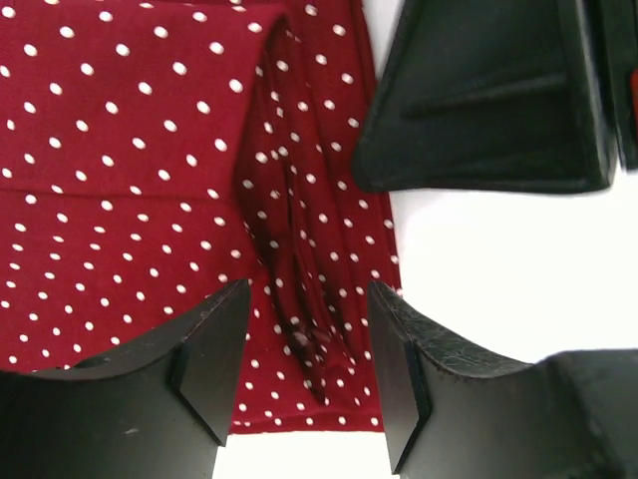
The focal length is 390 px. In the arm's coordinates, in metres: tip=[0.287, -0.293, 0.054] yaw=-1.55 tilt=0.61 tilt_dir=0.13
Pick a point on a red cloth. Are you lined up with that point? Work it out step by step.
Red cloth: at (177, 137)
Where the gripper would land, going straight down: (312, 267)
Offset right in the image ≈ -0.053 m
Offset up in the image ≈ 0.056 m
Image right, in the arm's axes = (cos(yaw), sin(yaw)) = (cos(-1.55), sin(-1.55)) = (0.021, -1.000)
Image up, in the arm's axes = (-sin(yaw), cos(yaw)) = (1.000, 0.021)
Move = offset right × image right + offset up × image up = -0.053 × (0.021, -1.000) + 0.056 × (1.000, 0.021) = (0.055, 0.054) m
Target = tip + move = (0.287, -0.293) + (0.055, 0.054) = (0.342, -0.239) m
Distance to move = √(0.055² + 0.054²) = 0.077 m
Lined up (within 0.02 m)? 0.077 ≥ 0.02, so no
